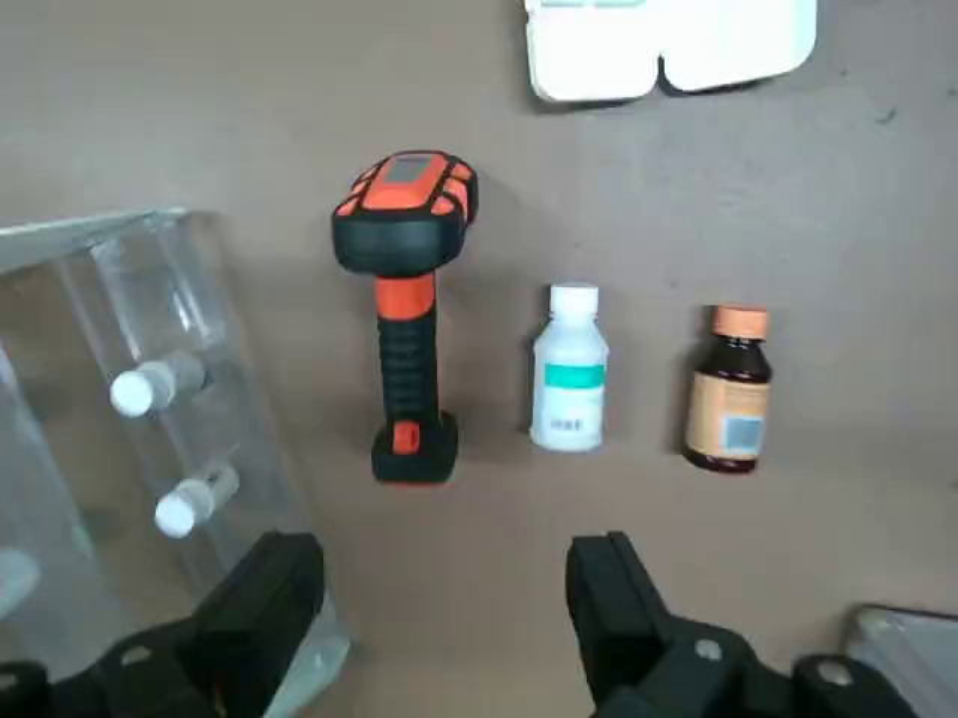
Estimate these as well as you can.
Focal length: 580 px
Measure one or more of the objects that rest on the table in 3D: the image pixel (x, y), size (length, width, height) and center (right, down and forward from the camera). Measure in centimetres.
1. orange black barcode scanner: [407, 216], [18.4, 6.4, 10.2], [-3.8, -2.6, 33.6] cm
2. white plastic bottle: [571, 353], [9.8, 4.3, 4.4], [5.7, 0.2, 36.2] cm
3. brown medicine bottle: [725, 433], [9.8, 4.1, 4.2], [15.2, 1.5, 35.6] cm
4. white plastic bottle: [151, 386], [3.1, 2.9, 5.5], [-21.2, 1.6, 38.8] cm
5. white plastic bottle: [193, 501], [3.0, 2.9, 6.0], [-19.3, 9.5, 40.2] cm

